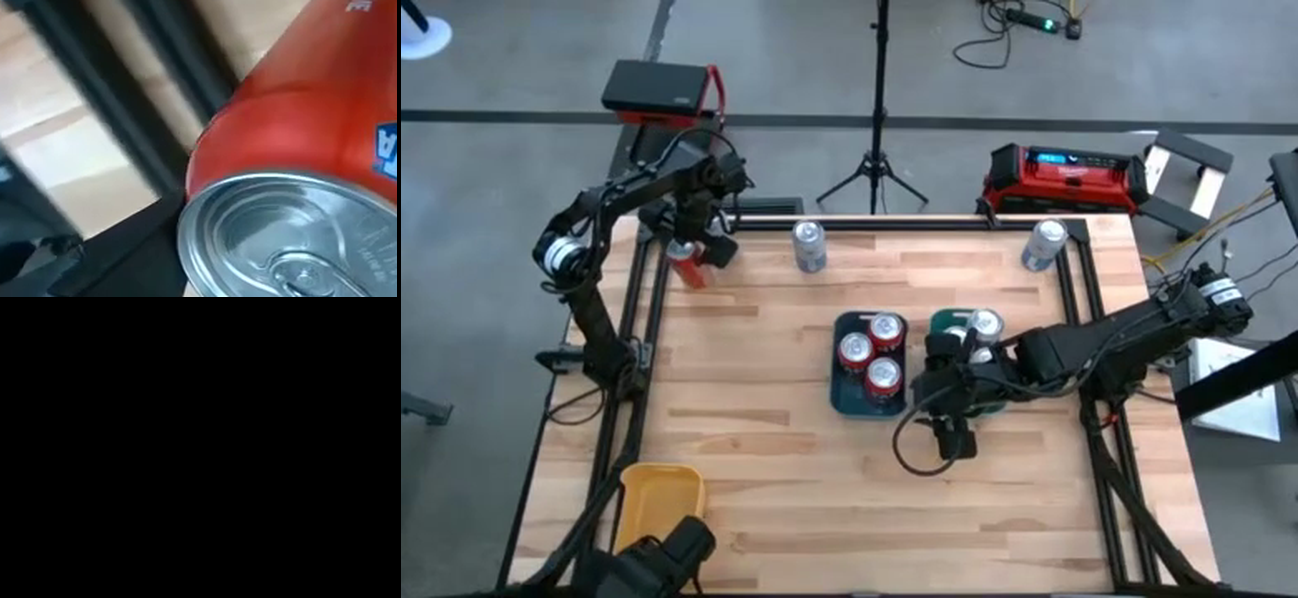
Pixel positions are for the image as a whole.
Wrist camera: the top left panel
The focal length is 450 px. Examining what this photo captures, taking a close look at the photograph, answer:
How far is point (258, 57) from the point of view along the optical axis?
0.20 metres

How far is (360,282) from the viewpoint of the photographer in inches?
3.19

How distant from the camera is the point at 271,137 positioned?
77 millimetres

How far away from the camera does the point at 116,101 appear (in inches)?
9.23

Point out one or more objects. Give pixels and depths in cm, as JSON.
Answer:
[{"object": "orange Fanta can", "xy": [339, 224], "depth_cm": 7.5}]

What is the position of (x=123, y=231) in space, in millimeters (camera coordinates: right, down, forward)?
(-13, 15, 86)

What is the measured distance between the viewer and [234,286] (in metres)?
0.10

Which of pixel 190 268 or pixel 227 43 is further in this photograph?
pixel 227 43

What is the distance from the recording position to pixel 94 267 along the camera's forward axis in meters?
0.07

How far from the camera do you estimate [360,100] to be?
0.246 ft

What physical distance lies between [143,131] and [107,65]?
0.04m

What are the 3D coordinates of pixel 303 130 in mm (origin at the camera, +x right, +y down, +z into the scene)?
(18, -3, 74)

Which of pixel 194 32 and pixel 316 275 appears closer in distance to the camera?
pixel 316 275

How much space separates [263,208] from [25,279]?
3.8 centimetres

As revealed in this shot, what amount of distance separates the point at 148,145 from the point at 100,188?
8.7 cm

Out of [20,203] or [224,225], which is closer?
[224,225]

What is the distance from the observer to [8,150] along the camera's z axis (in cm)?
33.8

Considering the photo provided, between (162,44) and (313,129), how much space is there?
135mm
